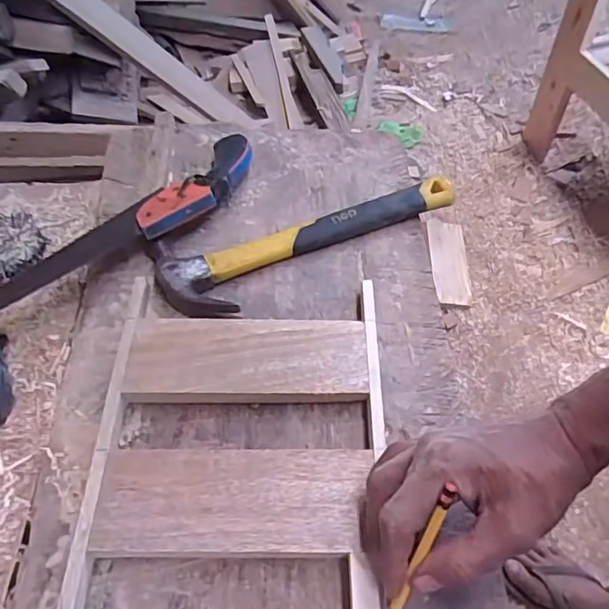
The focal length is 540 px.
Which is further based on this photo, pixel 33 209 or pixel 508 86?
pixel 508 86

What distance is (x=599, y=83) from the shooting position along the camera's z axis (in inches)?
58.33

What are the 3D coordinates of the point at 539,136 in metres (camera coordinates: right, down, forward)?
(0.751, -0.537, 1.679)

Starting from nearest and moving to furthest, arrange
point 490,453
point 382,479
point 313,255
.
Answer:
1. point 490,453
2. point 382,479
3. point 313,255

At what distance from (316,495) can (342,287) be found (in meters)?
0.214

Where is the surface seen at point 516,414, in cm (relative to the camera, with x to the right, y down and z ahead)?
(50.2, 26.0, 126.4)

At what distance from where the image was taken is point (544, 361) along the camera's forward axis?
1343 millimetres

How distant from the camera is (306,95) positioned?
1.664m

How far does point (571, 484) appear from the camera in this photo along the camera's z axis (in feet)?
1.051

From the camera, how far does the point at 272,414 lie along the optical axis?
1.512ft

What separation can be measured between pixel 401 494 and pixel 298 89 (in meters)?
1.569

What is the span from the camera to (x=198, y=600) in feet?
1.260

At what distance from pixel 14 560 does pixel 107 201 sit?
1.166 feet

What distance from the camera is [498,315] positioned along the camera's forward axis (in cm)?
140.3

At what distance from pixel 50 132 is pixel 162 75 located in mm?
589

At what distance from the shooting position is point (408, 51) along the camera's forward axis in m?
2.059

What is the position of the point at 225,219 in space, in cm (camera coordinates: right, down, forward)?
(-8.6, -9.3, 58.5)

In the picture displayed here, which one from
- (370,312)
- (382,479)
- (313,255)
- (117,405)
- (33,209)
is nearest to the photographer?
(382,479)

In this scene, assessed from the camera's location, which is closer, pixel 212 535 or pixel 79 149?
pixel 212 535

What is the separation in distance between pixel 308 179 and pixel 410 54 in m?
1.684

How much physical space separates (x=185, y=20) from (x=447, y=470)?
1722 millimetres

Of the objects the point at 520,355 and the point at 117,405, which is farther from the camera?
the point at 520,355

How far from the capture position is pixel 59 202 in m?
0.627
